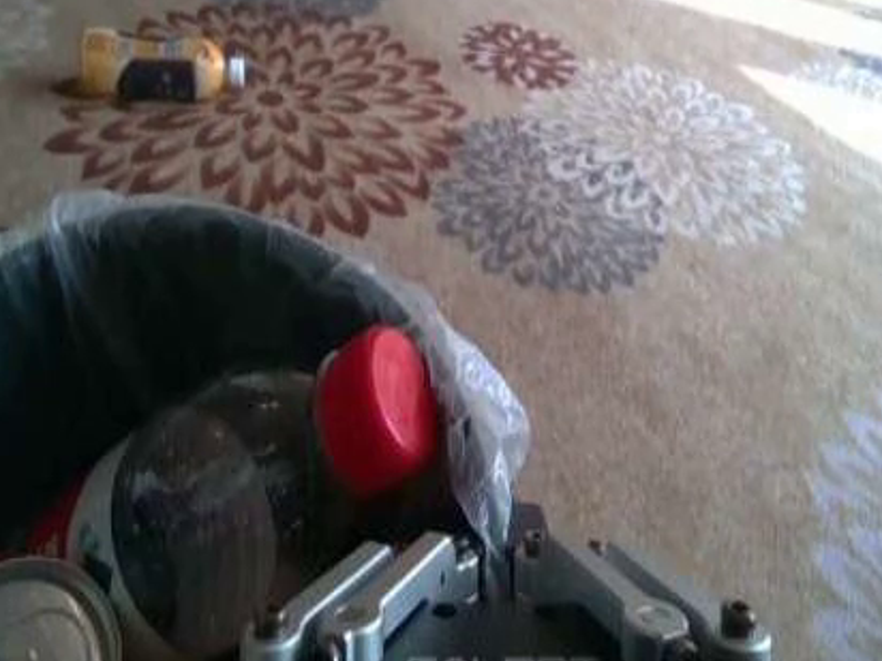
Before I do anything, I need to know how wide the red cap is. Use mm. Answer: 30
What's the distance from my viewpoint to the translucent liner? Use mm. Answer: 217
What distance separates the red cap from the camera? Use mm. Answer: 162
